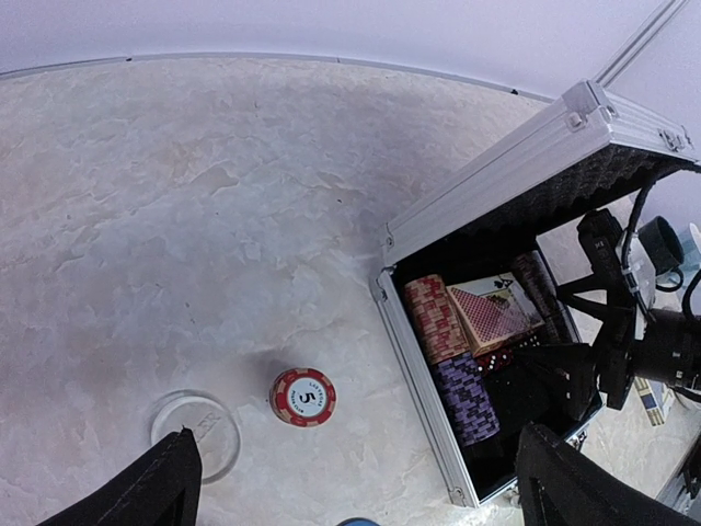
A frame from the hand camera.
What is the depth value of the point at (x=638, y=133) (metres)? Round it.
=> about 0.15 metres
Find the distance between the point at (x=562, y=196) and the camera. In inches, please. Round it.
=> about 10 inches
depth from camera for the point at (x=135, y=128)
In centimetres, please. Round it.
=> about 32 centimetres
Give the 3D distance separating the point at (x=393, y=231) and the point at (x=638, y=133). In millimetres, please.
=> about 191 millimetres
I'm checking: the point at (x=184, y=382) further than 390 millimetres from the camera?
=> no
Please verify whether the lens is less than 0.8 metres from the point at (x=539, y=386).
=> yes
